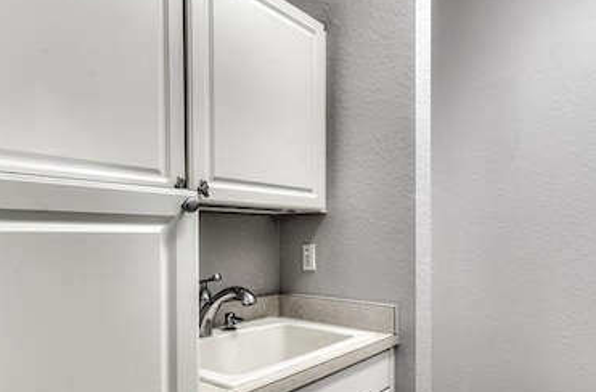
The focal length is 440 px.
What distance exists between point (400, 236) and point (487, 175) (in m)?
1.07

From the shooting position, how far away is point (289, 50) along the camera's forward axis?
5.22 ft

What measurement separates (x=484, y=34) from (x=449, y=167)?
2.41 feet

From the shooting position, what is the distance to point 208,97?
131 cm

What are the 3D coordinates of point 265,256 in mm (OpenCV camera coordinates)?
(-122, 257, 1841)

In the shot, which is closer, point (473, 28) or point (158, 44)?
point (158, 44)

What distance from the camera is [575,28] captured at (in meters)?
2.04

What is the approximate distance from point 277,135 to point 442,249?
1.38 metres

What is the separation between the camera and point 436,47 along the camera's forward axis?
254 centimetres

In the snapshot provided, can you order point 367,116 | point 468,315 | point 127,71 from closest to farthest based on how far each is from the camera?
point 127,71 → point 367,116 → point 468,315

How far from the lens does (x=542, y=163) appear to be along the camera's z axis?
2088mm

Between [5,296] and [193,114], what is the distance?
27.6 inches

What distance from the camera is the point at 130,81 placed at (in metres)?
1.12

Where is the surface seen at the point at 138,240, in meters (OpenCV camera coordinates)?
(-0.28, 0.08, 0.82)

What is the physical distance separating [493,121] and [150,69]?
1.80 metres

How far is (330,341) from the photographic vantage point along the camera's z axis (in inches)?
60.2

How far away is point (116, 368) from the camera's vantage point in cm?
77

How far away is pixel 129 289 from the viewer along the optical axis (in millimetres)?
800

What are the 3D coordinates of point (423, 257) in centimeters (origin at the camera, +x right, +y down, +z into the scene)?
(45, 22, 148)

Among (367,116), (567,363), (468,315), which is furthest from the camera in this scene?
(468,315)

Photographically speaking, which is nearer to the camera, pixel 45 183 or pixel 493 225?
pixel 45 183

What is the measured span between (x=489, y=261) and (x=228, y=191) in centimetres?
155

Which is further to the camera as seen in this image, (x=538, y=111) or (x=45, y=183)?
(x=538, y=111)
